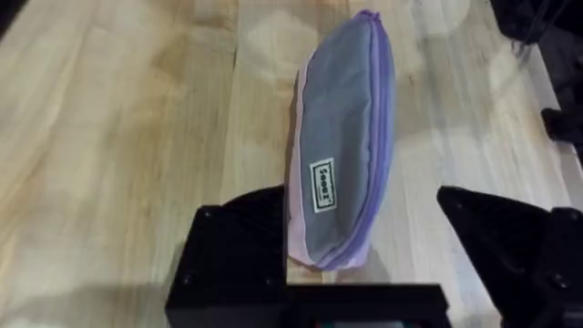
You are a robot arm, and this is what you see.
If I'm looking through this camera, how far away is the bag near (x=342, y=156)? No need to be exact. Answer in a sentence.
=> Its depth is about 262 mm.
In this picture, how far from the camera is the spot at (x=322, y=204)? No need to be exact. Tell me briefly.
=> Roughly 266 mm from the viewpoint.
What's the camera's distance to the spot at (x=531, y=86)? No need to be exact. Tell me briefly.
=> Approximately 460 mm.
